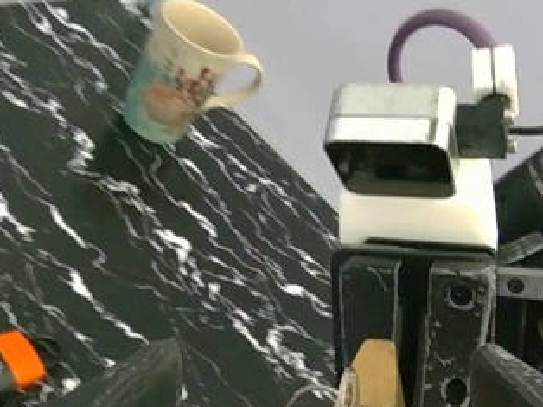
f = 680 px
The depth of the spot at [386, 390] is 6.9 in.
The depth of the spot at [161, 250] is 26.7 in.
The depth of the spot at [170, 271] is 26.2 in.
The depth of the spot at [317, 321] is 28.6 in.
